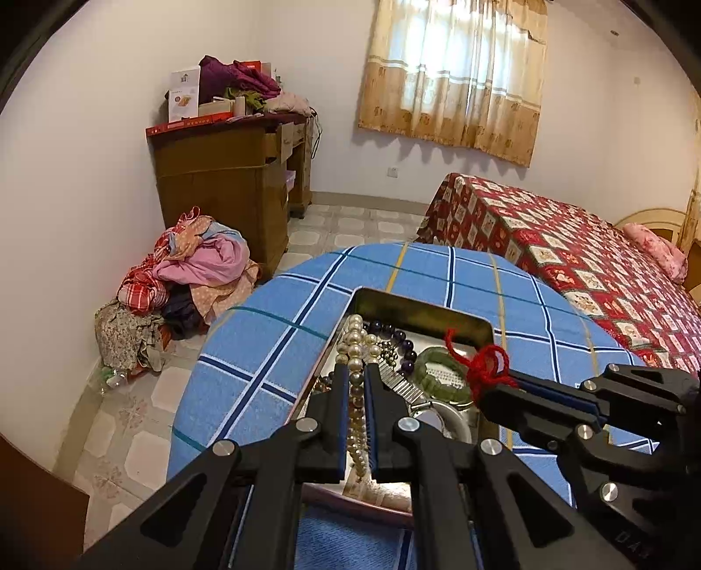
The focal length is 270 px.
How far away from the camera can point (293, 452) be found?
0.216ft

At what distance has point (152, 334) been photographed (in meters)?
0.82

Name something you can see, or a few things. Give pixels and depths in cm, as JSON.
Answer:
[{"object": "open rectangular tin", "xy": [420, 308], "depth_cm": 27.3}]

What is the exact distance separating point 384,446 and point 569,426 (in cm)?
7.2

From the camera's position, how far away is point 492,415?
95 millimetres

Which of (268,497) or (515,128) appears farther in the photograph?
(515,128)

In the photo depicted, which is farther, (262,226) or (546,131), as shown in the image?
(546,131)

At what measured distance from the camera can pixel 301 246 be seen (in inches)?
63.44

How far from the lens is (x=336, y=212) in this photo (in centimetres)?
207.4

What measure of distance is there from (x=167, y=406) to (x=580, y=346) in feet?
3.74

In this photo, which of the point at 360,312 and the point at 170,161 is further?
the point at 170,161

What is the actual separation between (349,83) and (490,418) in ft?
7.26

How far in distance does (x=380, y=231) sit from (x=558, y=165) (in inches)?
72.76

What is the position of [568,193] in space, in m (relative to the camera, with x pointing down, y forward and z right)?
(-1.055, 1.832, 2.089)

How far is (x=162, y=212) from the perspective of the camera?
3.362 feet

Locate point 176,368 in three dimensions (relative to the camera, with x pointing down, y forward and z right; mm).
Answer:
(257, 869, -692)

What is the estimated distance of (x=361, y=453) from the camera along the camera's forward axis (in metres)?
0.13

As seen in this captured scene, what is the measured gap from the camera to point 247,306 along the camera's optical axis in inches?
11.39
